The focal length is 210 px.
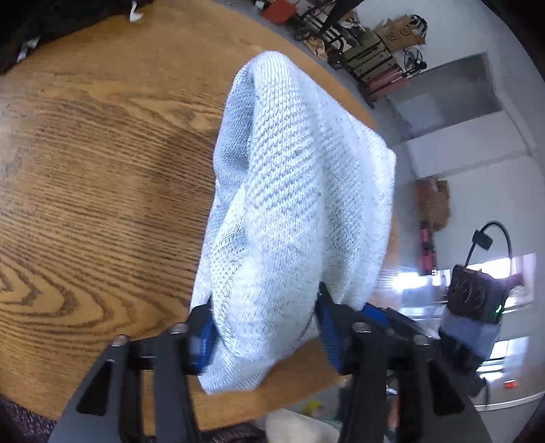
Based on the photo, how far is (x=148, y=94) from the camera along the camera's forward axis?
0.147 metres

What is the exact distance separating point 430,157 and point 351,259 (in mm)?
3921

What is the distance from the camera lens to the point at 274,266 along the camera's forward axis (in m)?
0.083

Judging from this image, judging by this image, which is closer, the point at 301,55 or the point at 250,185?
the point at 250,185

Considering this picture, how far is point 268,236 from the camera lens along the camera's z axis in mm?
82

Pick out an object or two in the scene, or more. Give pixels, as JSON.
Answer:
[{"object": "round wooden table", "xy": [85, 190]}]

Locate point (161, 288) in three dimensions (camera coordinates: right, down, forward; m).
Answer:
(-0.080, 0.042, 0.138)

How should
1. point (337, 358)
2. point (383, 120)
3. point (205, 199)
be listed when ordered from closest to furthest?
point (337, 358) < point (205, 199) < point (383, 120)

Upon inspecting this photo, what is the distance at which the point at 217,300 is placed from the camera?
91 millimetres

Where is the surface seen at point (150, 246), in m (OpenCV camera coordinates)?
(-0.089, 0.011, 0.138)

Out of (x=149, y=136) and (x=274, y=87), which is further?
(x=149, y=136)

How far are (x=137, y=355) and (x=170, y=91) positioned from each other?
8.82 inches

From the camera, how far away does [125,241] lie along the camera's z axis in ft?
0.416

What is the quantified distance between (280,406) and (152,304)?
179mm

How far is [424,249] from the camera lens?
251.2cm

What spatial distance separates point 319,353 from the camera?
0.227 metres

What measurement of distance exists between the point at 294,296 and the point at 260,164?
0.058 metres

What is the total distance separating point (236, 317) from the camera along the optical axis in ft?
0.283
